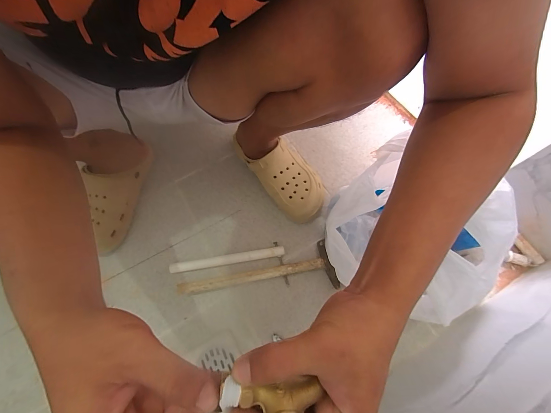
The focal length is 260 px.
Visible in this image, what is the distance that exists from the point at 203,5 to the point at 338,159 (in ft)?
1.59

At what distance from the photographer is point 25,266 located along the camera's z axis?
0.647 ft

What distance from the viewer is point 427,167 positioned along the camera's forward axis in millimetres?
230

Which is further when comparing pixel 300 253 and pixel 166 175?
pixel 166 175

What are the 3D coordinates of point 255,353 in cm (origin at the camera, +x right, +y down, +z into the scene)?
(-1.4, 10.0, 17.4)

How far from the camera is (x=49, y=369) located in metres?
0.17

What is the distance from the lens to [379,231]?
0.809 feet

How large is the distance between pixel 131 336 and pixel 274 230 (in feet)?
1.37

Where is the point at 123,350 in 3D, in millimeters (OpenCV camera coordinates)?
(-97, 92, 165)

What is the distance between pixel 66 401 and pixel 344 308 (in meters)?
0.18

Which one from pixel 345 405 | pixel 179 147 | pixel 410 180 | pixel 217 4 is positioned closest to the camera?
pixel 345 405

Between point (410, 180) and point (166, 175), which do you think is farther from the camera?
point (166, 175)

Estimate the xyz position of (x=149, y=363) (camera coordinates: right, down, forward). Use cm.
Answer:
(-8.1, 10.1, 16.5)

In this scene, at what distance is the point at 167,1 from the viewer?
8.10 inches

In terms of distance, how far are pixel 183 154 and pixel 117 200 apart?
0.19 metres

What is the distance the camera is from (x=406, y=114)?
0.67 meters

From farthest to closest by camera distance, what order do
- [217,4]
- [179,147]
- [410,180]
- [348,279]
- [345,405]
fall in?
1. [179,147]
2. [348,279]
3. [410,180]
4. [217,4]
5. [345,405]

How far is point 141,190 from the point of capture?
610mm

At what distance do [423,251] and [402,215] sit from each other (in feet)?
0.12

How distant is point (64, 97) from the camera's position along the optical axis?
14.13 inches

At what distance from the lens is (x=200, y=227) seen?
0.58 m

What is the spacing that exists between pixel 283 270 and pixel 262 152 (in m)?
0.24

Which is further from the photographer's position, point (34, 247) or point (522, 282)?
point (522, 282)
